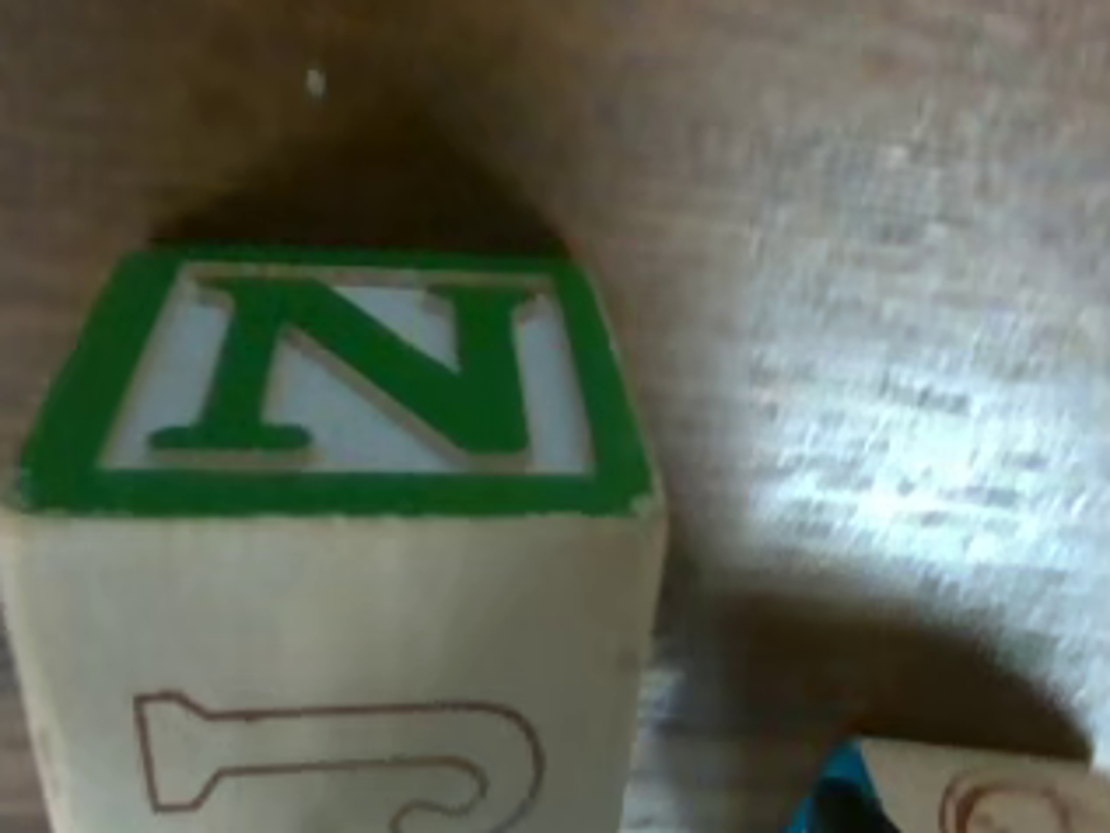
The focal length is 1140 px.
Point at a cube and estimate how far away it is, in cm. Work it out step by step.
Pixel: (330, 512)
Edges: (1, 602), (653, 602)
Apparent size = 653 − 1 = 652 px
Actual size ≈ 3.0 cm
Depth = focal length × actual size / apparent size = 1140 × 3.0 / 652 = 5.2 cm
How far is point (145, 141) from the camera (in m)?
0.068
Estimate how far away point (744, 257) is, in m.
0.079
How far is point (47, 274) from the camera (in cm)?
7.2
